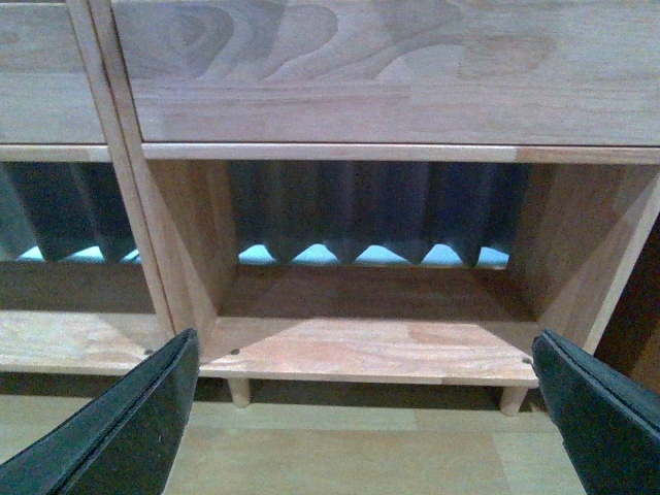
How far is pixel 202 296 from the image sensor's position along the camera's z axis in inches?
24.94

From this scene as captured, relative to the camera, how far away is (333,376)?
0.62 m

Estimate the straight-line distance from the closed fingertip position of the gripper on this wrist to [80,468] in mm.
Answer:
61

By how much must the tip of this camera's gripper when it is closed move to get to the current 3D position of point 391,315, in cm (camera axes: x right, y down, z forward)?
(10.1, 8.9, 63.2)

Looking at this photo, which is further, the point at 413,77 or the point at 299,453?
the point at 299,453

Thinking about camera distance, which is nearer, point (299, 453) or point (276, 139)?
point (276, 139)

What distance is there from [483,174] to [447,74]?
43.9 cm

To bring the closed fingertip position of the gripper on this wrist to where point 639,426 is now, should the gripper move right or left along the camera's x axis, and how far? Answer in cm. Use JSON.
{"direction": "right", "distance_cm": 4.6}

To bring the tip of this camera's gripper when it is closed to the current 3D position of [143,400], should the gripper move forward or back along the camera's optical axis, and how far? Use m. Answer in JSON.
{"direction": "back", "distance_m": 0.025}

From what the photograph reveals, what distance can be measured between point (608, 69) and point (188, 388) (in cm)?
44.3

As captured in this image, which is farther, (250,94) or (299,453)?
(299,453)

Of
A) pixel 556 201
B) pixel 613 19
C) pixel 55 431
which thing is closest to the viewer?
pixel 55 431

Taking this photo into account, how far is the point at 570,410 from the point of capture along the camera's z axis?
8.7cm

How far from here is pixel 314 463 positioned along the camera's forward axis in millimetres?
647

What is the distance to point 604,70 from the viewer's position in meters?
0.37

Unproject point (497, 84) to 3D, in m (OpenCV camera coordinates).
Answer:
(0.155, -0.156, 0.379)

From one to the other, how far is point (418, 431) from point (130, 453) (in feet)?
2.30

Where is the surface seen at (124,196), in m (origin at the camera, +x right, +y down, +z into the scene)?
(-0.230, -0.062, 0.456)

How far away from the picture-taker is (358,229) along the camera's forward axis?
0.84 metres

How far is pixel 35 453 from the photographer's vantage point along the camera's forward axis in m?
0.06

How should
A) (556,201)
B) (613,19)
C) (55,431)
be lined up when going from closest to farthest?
(55,431) → (613,19) → (556,201)

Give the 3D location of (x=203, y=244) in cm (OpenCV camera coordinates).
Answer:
(-19.3, -1.1, 62.4)

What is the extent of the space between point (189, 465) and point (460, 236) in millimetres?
642

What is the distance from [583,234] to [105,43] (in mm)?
604

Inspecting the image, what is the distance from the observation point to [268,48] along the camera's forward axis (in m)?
0.37

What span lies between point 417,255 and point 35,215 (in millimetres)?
796

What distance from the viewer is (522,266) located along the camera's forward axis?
2.525ft
